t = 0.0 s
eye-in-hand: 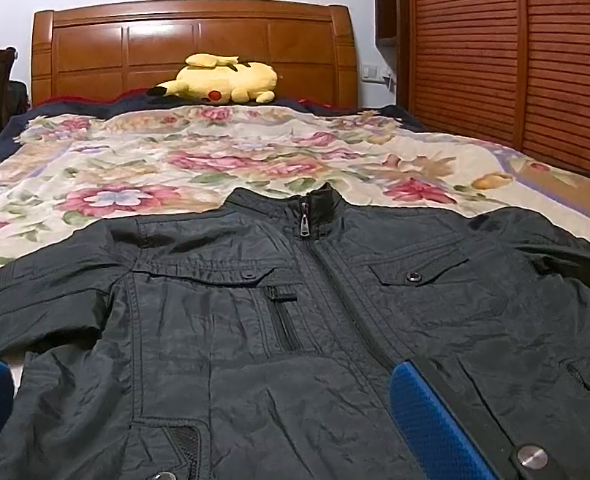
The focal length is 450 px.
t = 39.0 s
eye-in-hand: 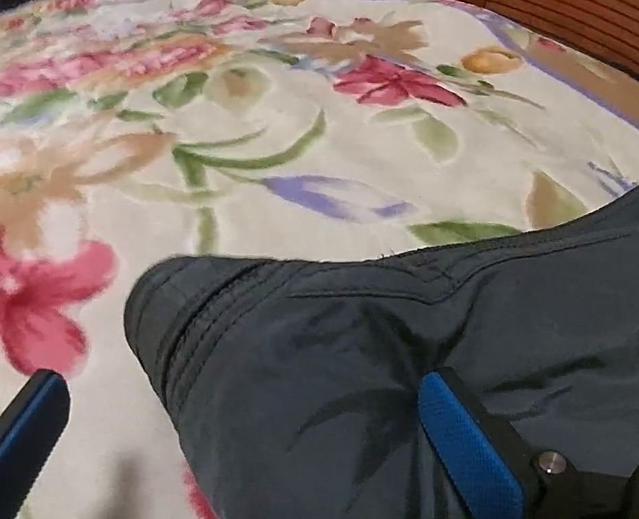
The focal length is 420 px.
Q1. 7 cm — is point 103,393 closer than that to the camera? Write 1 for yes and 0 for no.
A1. 0

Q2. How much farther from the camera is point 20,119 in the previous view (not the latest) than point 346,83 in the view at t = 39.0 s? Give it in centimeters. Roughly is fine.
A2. 97 cm

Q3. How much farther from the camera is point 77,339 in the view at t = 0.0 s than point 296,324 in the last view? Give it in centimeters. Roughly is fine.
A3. 18 cm

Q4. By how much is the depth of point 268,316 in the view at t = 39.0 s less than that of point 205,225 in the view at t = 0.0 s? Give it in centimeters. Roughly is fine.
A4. 42 cm

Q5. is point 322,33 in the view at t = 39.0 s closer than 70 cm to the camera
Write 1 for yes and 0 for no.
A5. 1

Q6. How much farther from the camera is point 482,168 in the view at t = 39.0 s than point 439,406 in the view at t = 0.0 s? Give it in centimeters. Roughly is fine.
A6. 20 cm

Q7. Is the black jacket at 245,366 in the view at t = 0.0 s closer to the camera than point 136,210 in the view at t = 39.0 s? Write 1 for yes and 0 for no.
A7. 0

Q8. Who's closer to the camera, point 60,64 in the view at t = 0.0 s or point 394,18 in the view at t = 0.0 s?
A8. point 60,64 in the view at t = 0.0 s

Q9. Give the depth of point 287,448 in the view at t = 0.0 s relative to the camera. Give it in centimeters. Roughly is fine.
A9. 22 cm

